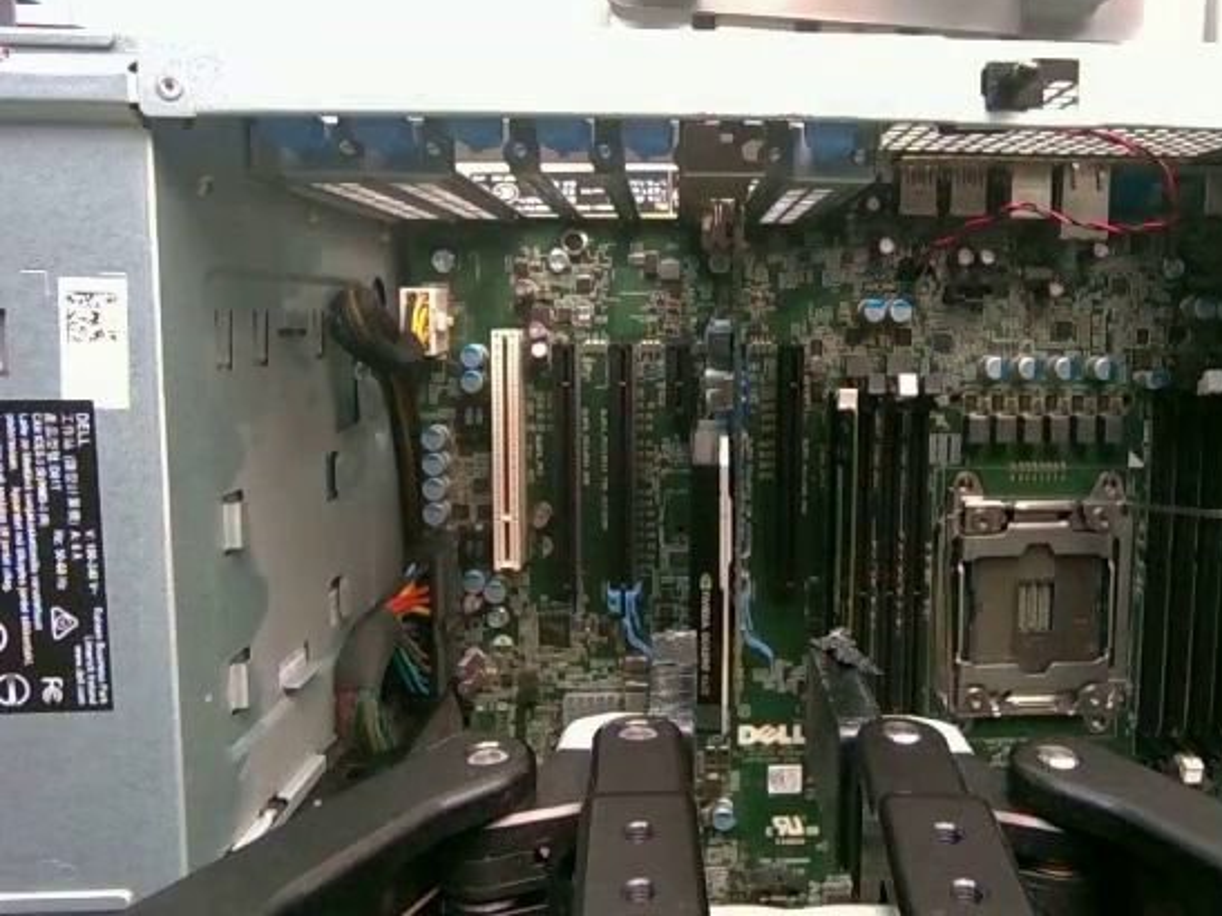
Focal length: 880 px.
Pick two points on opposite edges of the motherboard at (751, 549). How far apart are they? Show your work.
True span ≈ 26.8 cm
Opposite edges: (462, 582), (1168, 502)
Span in the image = √((1168 - 462)² + (582 - 502)²) = 711 px
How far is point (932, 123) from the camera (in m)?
0.18
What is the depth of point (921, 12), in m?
0.33
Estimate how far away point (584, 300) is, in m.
0.32
